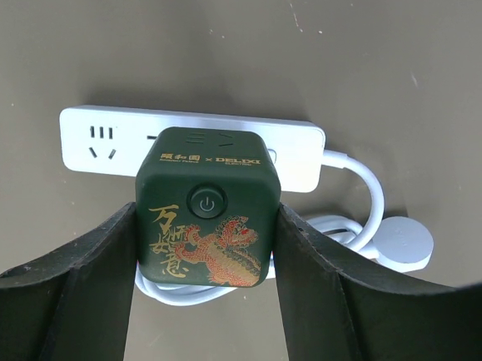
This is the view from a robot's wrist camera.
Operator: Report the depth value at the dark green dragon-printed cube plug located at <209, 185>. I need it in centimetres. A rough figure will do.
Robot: 12 centimetres from the camera.
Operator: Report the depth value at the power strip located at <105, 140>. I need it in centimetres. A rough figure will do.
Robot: 22 centimetres from the camera.
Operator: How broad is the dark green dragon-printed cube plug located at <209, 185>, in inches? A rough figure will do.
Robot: About 2 inches.
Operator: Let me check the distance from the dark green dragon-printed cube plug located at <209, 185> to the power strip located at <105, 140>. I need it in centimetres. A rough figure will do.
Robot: I'd say 12 centimetres.
